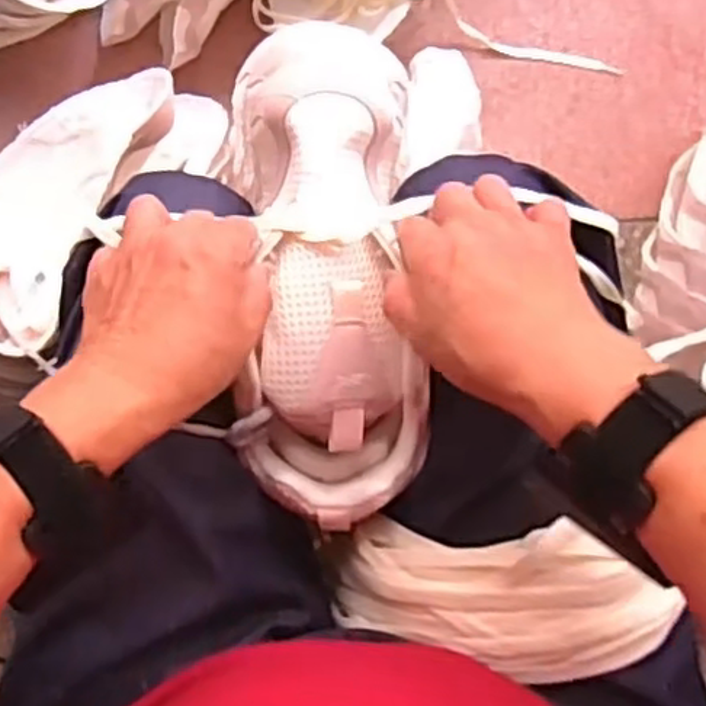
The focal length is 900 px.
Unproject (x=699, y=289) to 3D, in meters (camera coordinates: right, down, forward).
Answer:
(0.280, -0.057, 0.778)

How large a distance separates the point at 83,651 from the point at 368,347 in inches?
7.72

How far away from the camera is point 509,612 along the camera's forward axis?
43.9 cm

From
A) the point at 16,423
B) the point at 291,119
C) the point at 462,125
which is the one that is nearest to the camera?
the point at 16,423

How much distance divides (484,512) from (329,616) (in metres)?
0.11

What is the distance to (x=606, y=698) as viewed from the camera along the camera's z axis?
438 millimetres

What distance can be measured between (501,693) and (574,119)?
2.020 ft

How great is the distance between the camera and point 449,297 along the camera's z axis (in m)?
0.39

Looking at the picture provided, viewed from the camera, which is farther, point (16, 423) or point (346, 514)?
point (346, 514)

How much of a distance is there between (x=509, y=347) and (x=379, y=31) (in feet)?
1.75

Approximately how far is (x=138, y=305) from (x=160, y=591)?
150 mm

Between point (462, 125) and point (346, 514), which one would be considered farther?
point (462, 125)

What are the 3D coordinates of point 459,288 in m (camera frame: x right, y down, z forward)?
(0.043, -0.029, 0.386)

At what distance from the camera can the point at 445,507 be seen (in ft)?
1.55

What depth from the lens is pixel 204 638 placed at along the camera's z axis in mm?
452

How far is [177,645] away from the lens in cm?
44.8

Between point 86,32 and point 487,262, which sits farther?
point 86,32

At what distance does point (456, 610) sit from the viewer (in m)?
0.45

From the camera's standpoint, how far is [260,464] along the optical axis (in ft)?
1.56

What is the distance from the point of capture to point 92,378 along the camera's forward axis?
344 millimetres

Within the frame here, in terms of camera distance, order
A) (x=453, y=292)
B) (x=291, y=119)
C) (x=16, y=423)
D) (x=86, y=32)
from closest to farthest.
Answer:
1. (x=16, y=423)
2. (x=453, y=292)
3. (x=291, y=119)
4. (x=86, y=32)

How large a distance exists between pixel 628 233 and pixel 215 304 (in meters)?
0.62

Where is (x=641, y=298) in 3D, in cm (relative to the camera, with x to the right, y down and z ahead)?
(25.2, -5.4, 83.9)
